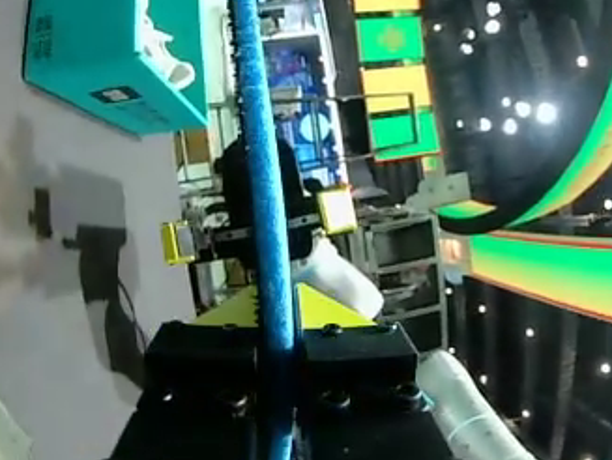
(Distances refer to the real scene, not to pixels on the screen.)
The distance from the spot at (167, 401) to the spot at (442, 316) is two hundred fifty-two centimetres.
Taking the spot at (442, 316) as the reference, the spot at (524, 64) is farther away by two hundred twenty-one centimetres.
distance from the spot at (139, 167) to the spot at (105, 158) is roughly fourteen centimetres
